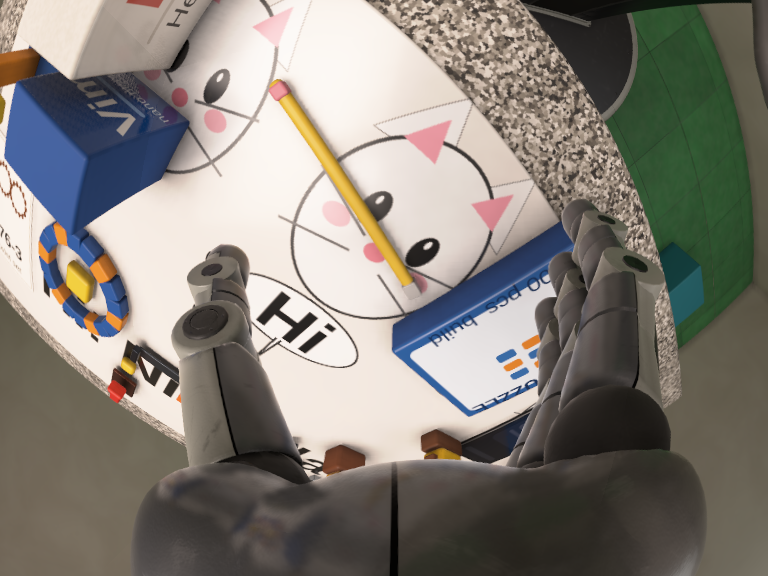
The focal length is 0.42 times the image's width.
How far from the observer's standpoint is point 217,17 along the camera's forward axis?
0.189m

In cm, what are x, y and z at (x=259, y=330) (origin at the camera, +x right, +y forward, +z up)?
(-16.5, 40.0, -5.6)

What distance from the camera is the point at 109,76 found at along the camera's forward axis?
177mm

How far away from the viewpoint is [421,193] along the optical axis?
0.954 feet

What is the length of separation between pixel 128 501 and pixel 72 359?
1349 mm

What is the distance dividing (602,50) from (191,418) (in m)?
0.973

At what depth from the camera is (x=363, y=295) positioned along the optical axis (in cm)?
36.1

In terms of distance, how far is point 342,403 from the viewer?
1.592 ft

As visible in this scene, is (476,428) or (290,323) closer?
(290,323)

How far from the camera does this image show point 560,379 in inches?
3.42

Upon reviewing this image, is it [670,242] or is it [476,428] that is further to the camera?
[670,242]

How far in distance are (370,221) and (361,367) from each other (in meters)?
0.219

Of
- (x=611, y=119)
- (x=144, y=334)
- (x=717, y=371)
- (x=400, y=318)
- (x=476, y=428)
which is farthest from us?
(x=717, y=371)

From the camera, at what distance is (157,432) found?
1.525 meters

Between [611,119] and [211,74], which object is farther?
[611,119]

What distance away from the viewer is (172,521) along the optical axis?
2.9cm

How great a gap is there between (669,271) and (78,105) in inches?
67.86

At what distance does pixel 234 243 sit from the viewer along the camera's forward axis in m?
0.327

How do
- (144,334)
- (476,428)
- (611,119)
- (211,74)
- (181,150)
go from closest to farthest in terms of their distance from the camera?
(211,74) < (181,150) < (144,334) < (476,428) < (611,119)

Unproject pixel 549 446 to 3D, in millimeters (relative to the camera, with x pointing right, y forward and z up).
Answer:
(30, 47, -28)

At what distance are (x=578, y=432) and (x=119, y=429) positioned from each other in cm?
223.6

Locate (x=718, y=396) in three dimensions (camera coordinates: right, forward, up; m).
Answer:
(1.985, 1.067, -0.644)

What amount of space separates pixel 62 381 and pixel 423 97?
2290 millimetres
